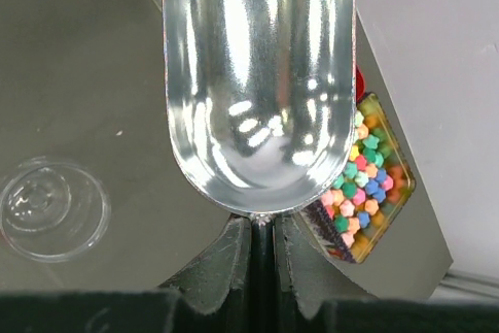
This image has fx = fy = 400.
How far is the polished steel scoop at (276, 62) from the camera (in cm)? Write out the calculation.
Actual size ~ 5.7 cm
Edge pixels: (166, 62), (354, 62)
Size in the image = 354 - 166 = 188 px
Distance = focal length * actual size / size in the image = 400 * 5.7 / 188 = 12.1 cm
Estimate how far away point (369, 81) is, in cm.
62.5
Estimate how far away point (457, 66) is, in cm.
55.3
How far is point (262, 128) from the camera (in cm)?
12.2
